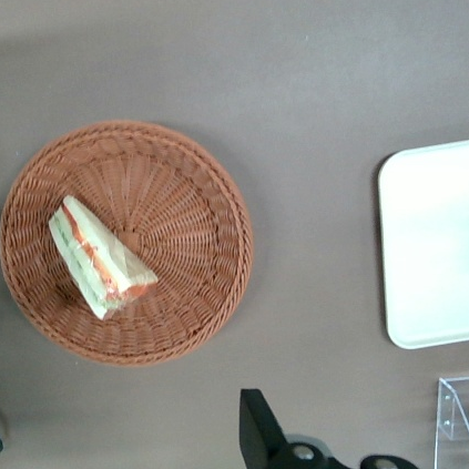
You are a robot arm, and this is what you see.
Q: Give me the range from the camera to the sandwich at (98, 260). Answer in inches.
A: 17.9 inches
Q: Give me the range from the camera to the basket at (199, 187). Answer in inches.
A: 20.3 inches
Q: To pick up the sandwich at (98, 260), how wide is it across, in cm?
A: 6.5 centimetres
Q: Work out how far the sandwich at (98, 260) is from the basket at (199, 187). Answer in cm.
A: 15.0 centimetres
